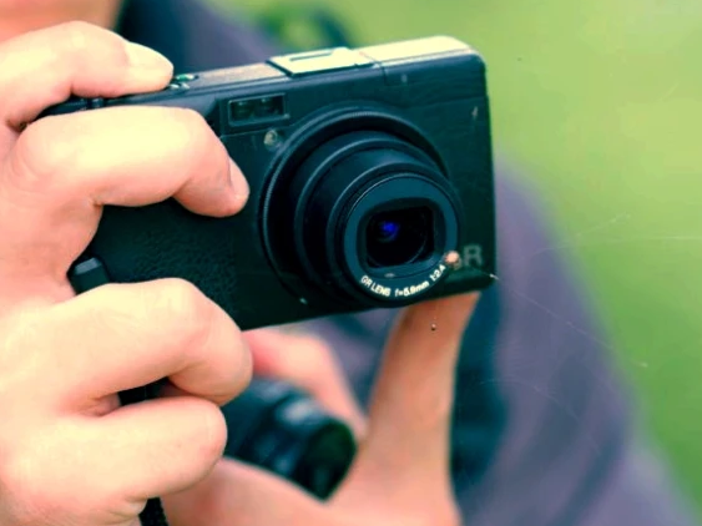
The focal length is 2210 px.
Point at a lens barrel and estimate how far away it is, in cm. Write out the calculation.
Pixel: (363, 219)
Edges: (266, 212), (460, 224)
Size in pixels = √((460 − 266)² + (224 − 212)²) = 194 px
Physical size ≈ 4.3 cm
Distance = focal length × physical size ÷ size in pixels = 2210 × 4.3 ÷ 194 = 49.0 cm
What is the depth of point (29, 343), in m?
0.472
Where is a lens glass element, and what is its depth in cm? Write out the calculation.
Pixel: (399, 237)
Edges: (365, 252), (432, 221)
Size in pixels = √((432 − 365)² + (252 − 221)²) = 74 px
Physical size ≈ 1.7 cm
Distance = focal length × physical size ÷ size in pixels = 2210 × 1.7 ÷ 74 = 50.8 cm
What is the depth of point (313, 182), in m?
0.491
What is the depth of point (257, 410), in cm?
58.4
